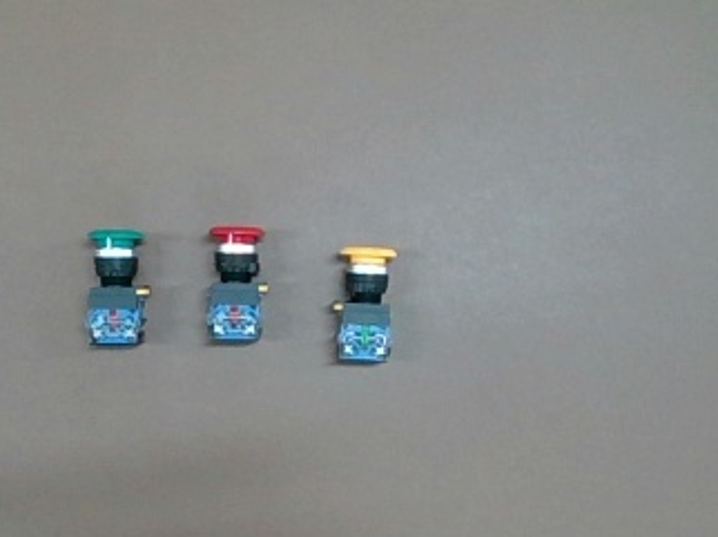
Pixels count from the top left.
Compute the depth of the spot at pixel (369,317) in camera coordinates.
approximately 0.579 meters
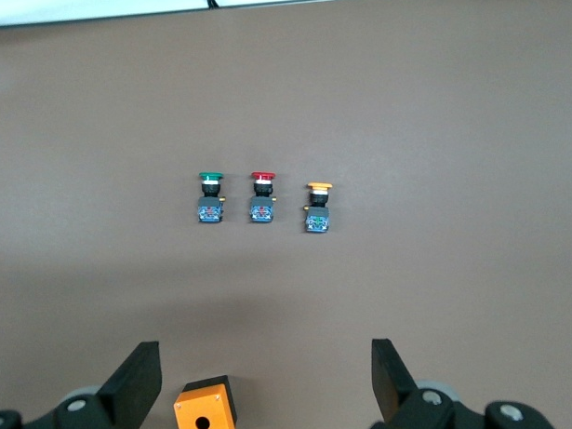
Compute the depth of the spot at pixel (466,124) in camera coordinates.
approximately 0.580 meters
